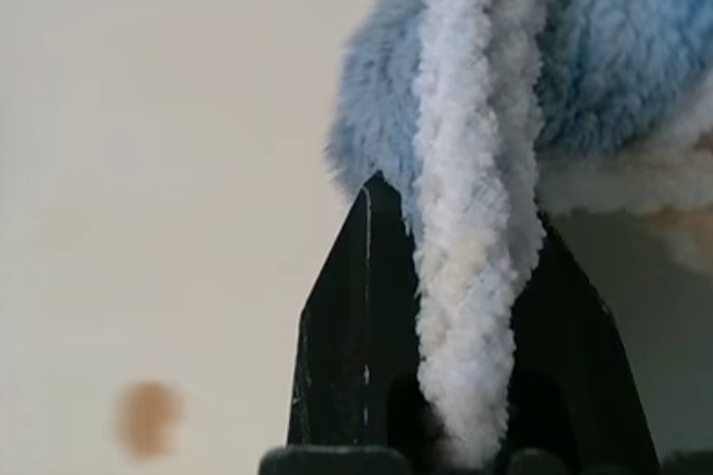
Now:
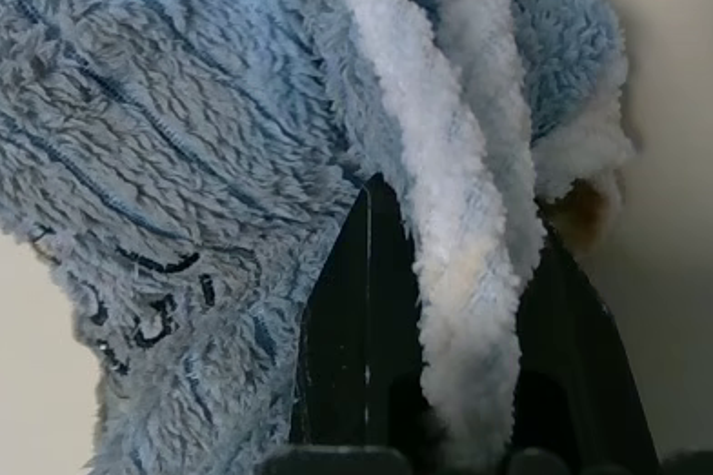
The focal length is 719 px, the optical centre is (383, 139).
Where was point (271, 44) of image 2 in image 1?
hidden
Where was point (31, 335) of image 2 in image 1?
[163, 443]
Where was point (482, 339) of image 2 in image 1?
moved
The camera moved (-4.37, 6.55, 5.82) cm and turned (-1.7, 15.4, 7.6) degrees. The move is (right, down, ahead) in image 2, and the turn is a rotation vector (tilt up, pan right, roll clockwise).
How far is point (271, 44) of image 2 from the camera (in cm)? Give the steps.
Same point in image 1: hidden, so can't triangulate
Estimated depth ≈ 12.7 cm
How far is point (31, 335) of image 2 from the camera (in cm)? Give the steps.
Same point in image 1: (163, 443)
Lens distortion: small
Corrected for the turn = (163, 443) rotated by (1.7, -15.4, -7.6) degrees = (-19, 496)
Disparity in y = 496 - 335 = 161 px
Pixels from centre = 496 - 139 = 357 px
Depth = (focal length · move down - pixels from centre · move ahead) / disparity = (719 · 6.55 - 357 · 5.82) / 161 = (4709.45 - 2077.74) / 161 = 2631.71 / 161 = 16.3 cm
